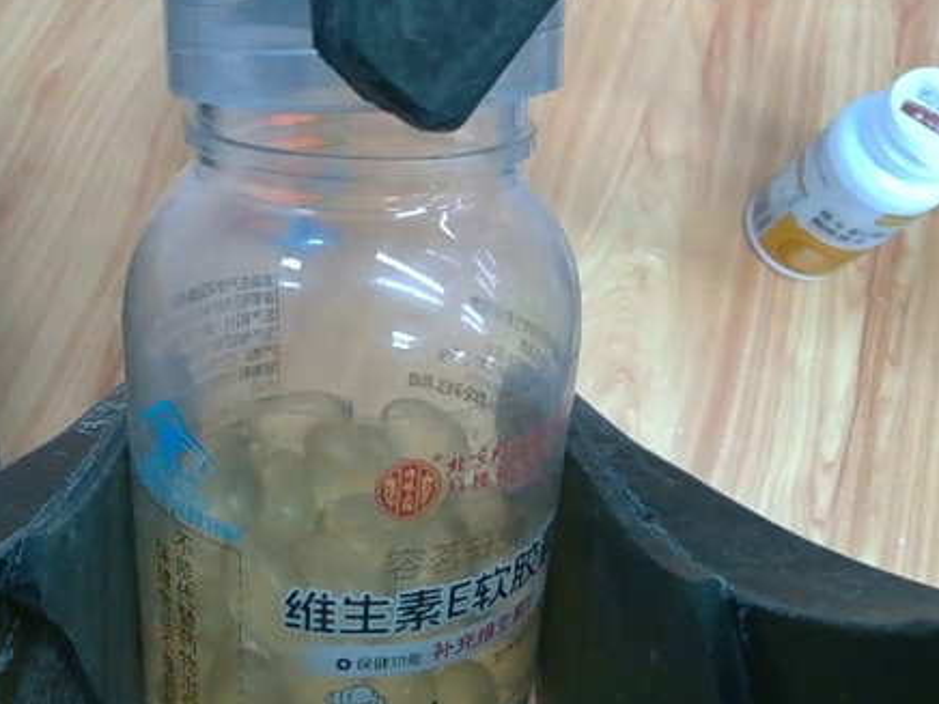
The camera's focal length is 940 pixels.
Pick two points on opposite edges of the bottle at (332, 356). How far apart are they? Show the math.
Real size ≈ 4.8 cm
Endpoints: (125, 356), (576, 356)
Size in pixels = 576 − 125 = 451 px
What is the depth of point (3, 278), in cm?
39.2
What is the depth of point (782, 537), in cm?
8.4
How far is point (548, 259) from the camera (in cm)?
9.8
